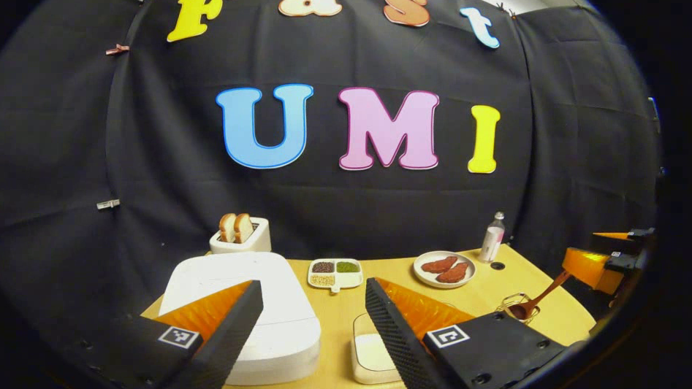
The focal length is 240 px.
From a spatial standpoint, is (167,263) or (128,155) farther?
(167,263)

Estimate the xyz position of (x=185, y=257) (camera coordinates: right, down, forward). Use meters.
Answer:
(-0.633, 0.308, 0.754)

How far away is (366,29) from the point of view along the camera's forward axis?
61.7cm

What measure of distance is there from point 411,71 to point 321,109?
0.354 metres

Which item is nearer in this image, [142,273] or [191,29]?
[191,29]

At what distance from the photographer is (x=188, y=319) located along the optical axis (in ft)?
0.242

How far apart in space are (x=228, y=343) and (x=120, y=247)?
996 millimetres

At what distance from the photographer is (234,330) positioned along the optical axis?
8.1 centimetres

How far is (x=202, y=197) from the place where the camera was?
2.341ft

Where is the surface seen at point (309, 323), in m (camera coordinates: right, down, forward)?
(-0.041, 0.198, 0.268)

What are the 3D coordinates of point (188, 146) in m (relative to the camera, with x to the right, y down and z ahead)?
(-0.539, -0.185, 0.661)

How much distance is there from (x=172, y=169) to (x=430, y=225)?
971mm

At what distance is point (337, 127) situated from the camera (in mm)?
722

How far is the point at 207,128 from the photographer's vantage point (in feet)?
2.201

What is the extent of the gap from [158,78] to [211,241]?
717 millimetres

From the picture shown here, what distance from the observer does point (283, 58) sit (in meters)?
0.637

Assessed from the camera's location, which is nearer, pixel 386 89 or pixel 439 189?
pixel 386 89

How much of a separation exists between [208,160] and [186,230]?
1.085 ft

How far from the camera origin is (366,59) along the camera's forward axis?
66.1cm

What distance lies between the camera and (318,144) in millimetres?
730

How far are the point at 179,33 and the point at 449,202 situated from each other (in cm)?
128.5
